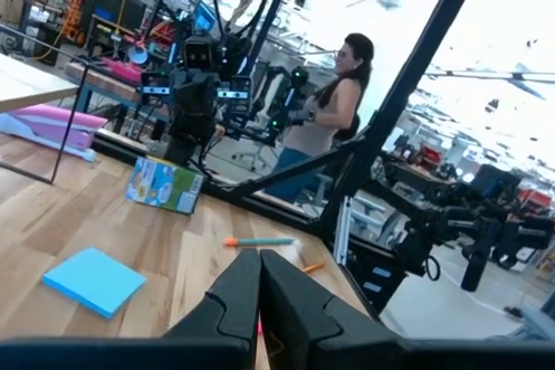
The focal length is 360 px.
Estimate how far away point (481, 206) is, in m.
0.804
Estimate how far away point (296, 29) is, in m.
3.611
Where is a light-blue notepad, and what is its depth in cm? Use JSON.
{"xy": [91, 277], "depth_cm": 37.3}
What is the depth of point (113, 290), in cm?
37.1
